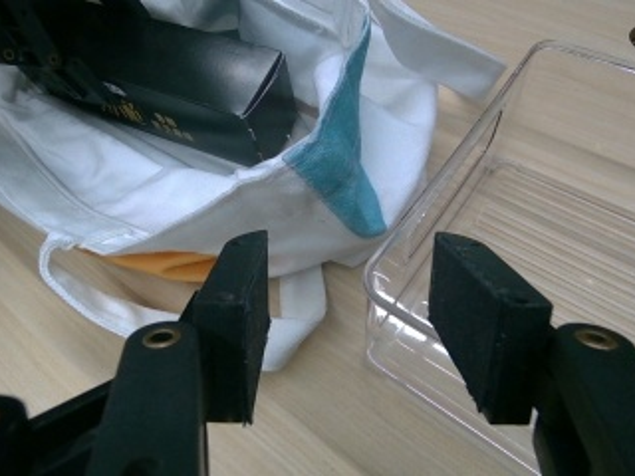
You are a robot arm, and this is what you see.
Which one's further back, the spot at <352, 223> or the spot at <151, 278>? spot at <151, 278>
Which one's further back, the spot at <223, 38> or the spot at <590, 286>? spot at <223, 38>
What is the depth value of the spot at <568, 189>, in cm? 24.6
